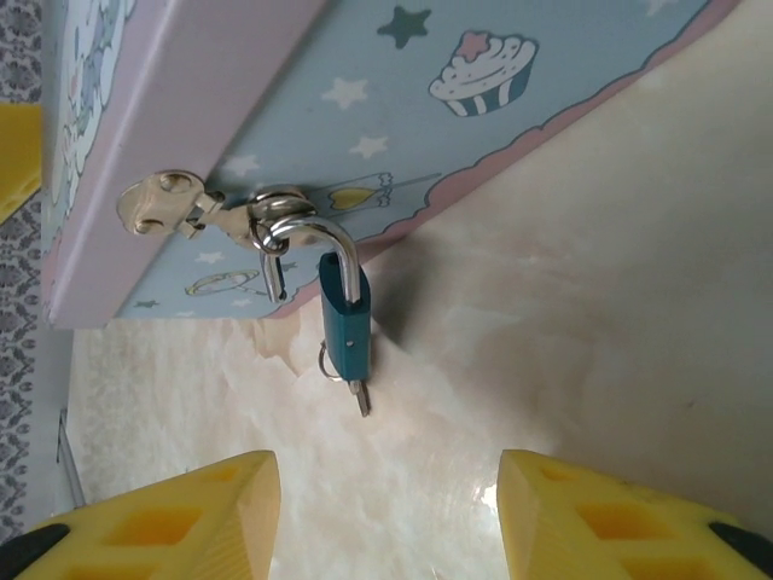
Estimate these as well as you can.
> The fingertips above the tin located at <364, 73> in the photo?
No.
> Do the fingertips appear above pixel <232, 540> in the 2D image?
Yes.
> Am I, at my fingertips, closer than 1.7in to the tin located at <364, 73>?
No.
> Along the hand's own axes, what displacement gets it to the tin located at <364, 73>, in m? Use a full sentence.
The TCP reaches the tin located at <364, 73> after a tool-frame translation of 0.004m to the left, 0.071m up and 0.010m forward.
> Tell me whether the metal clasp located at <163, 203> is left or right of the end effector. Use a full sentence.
The lateral correction needed for the metal clasp located at <163, 203> is to the left.
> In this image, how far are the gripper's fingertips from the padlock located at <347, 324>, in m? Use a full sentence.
The distance from the fingertips to the padlock located at <347, 324> is 0.035m.
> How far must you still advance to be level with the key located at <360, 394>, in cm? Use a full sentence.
The approach depth from the fingertips to the key located at <360, 394> is about 4.3cm.
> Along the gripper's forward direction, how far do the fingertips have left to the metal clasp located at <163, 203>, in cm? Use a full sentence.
The axial distance from the jaws to the metal clasp located at <163, 203> is 1.6cm.
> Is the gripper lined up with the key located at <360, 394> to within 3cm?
Yes.
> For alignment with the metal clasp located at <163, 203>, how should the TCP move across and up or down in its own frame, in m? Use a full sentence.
To center the metal clasp located at <163, 203> on the tool axis, the gripper moves 0.041m to the left and 0.050m up.
